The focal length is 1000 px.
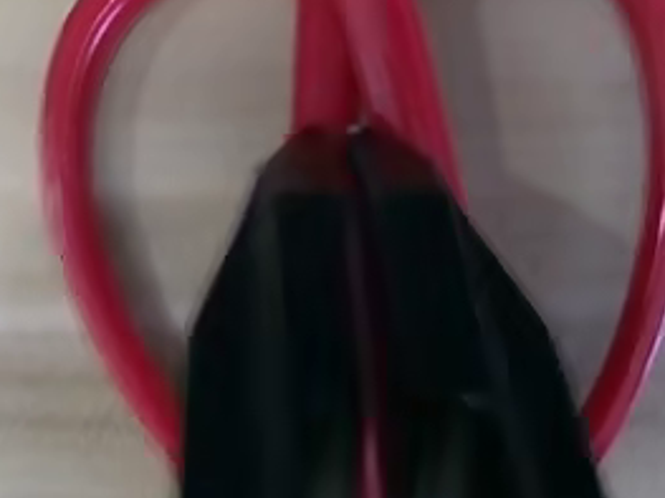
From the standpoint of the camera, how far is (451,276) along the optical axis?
0.10 metres

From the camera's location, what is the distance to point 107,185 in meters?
0.15

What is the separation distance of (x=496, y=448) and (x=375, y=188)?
0.04 m

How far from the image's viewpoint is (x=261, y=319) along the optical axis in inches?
3.64

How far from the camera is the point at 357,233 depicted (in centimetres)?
10.4

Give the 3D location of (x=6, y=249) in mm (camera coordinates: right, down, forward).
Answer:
(-50, 0, 152)

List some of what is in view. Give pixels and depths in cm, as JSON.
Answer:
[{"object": "red-handled scissors", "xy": [370, 109], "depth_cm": 12.7}]

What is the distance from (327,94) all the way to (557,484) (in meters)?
0.07

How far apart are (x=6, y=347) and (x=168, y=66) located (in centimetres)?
4.9

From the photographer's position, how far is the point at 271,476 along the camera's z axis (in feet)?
0.26

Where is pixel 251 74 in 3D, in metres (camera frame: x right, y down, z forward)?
(-0.011, -0.025, 0.138)

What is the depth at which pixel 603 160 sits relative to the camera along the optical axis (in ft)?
0.49

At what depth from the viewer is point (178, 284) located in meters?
0.15

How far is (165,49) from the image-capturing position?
144mm
